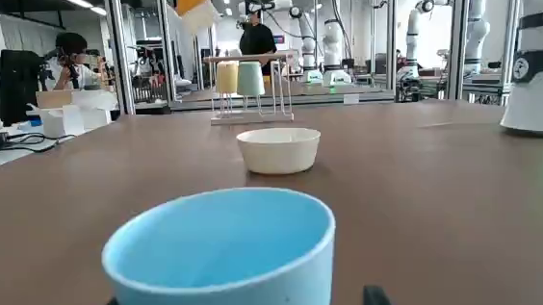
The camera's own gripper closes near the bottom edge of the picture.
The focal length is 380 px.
<question>Please report the distance between the fingertips and the plate at column 276, row 148.</question>
<answer>33.4 cm.</answer>
<question>Find the gripper displacement, left-right and up-down in the camera view, that aligns it with the cup at column 220, row 289.</question>
<answer>Left 0.5 cm, then up 2.7 cm.</answer>
<question>Report the depth value at the cup at column 220, row 289.</question>
<answer>9.7 cm.</answer>
